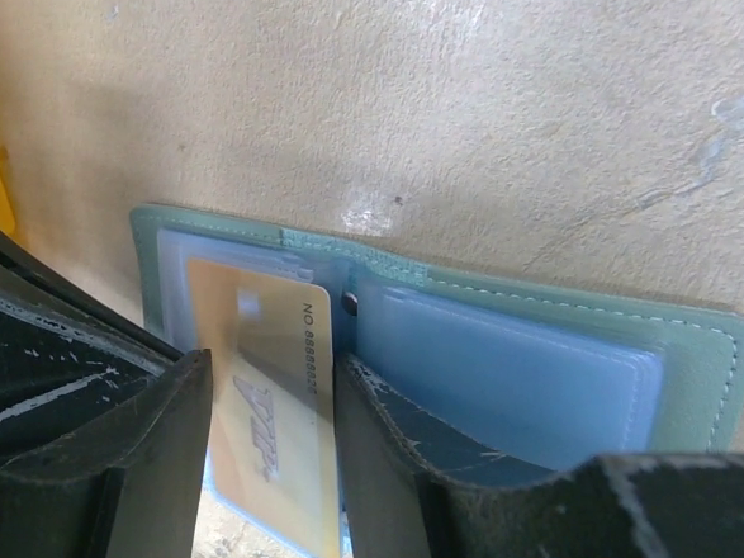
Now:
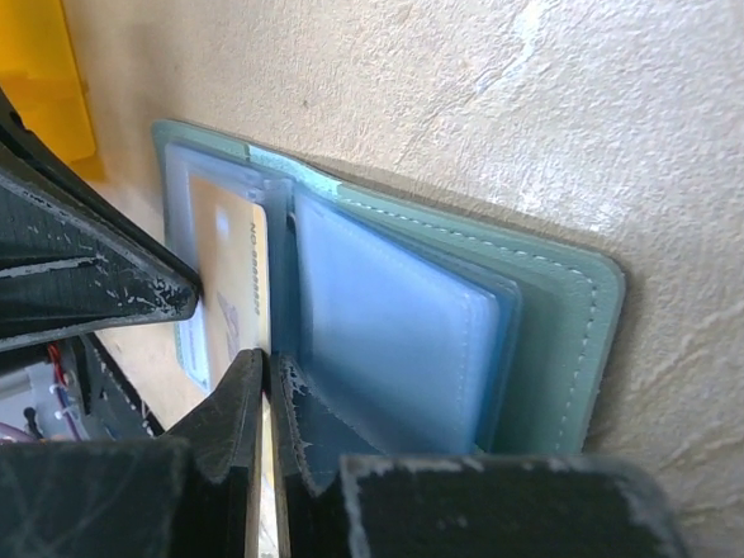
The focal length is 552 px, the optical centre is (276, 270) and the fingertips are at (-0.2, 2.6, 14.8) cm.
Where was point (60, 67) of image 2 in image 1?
out of view
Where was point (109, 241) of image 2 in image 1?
[124, 353]
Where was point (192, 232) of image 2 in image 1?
[190, 319]
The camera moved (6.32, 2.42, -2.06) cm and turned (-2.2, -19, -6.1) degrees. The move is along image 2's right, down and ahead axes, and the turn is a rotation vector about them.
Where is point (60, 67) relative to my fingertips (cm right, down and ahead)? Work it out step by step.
Same point in image 1: out of view, so can't triangulate
Depth ≈ 25.6 cm
Right of the camera = (x - centre x) × depth / focal length = (60 - 276) × 25.6 / 552 = -10.0 cm
Down from the camera = (y - centre y) × depth / focal length = (67 - 270) × 25.6 / 552 = -9.4 cm
From the fingertips = (right, down, depth) - fingertips = (-10.0, -9.4, 25.6) - (-0.2, 2.6, 14.8) = (-9.8, -12.0, 10.8) cm
Would closing now pinch that exact spot? no
